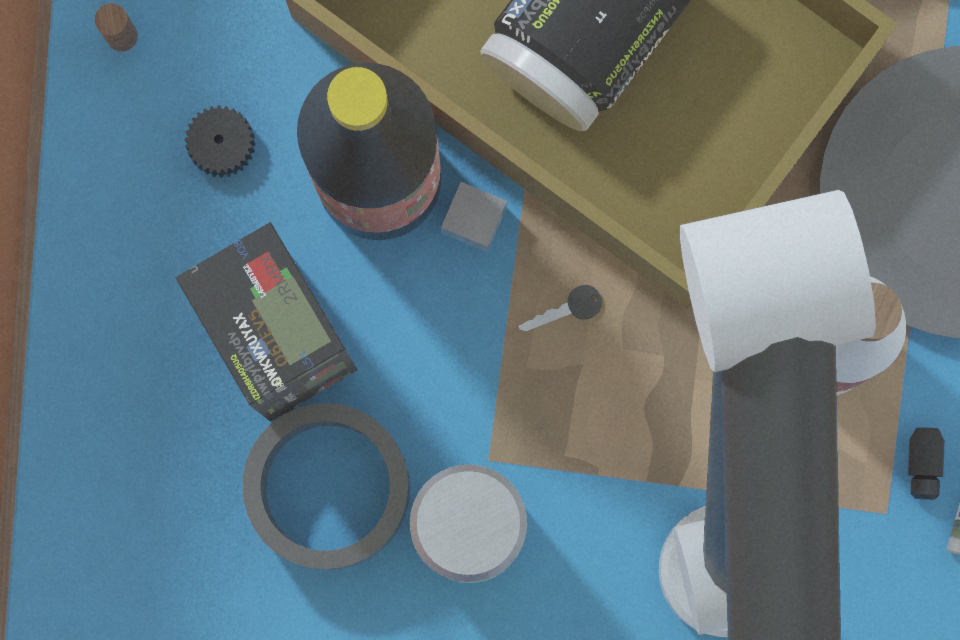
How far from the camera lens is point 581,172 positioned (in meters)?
1.82

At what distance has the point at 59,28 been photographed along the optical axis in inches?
72.31

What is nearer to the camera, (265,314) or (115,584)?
(265,314)

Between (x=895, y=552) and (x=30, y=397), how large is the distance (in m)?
0.53

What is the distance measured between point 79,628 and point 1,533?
81.2 centimetres

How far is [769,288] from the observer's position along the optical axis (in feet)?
3.88

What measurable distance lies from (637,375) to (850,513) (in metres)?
0.15

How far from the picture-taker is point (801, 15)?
6.010ft

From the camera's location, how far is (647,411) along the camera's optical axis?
181.3 centimetres

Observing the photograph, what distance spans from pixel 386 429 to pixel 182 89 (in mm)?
242

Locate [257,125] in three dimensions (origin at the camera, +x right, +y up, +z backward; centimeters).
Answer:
(-13.6, 11.9, -183.1)

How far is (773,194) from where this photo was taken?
5.988ft

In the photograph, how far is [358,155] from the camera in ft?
5.24

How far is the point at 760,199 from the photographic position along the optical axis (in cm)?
174.9

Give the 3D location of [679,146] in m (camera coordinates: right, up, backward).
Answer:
(0.121, 0.105, -1.825)

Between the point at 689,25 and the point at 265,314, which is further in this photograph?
the point at 689,25

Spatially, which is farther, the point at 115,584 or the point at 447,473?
the point at 115,584

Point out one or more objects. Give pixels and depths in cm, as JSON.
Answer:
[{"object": "bottle", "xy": [371, 150], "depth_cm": 159.5}, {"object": "cube", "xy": [474, 217], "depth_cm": 179.5}]
